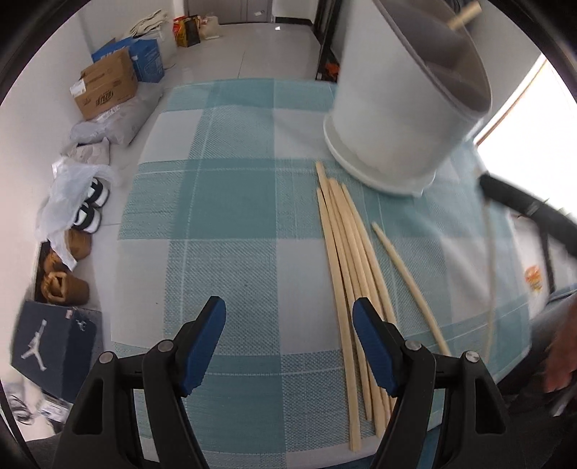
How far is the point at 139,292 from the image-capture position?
0.124 meters

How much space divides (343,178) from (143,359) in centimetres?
17.8

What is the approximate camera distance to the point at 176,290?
0.423 feet

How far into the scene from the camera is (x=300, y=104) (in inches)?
8.01

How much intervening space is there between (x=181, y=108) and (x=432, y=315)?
30.6 centimetres

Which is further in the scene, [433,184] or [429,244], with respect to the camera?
[433,184]

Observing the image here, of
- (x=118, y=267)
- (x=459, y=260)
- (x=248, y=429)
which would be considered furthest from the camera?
(x=459, y=260)

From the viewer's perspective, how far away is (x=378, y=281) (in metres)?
0.144

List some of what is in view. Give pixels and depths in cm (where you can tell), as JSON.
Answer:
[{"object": "white utensil holder", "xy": [407, 105], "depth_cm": 9.3}, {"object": "dark shoe box", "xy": [50, 342]}, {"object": "teal checked tablecloth", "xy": [230, 224], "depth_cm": 14.9}]

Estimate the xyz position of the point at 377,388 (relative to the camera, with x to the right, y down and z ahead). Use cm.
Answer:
(5.9, 9.5, 11.7)

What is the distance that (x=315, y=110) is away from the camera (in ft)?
0.664

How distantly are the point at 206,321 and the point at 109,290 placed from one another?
2.111 ft

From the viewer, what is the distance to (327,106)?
20.8 cm

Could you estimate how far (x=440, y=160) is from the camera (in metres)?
0.123

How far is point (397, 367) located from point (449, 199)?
20.2cm

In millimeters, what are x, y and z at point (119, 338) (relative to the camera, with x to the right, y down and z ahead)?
(-115, 63, 110)

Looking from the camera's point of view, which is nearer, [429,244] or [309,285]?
[309,285]

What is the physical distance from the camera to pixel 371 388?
0.387 ft
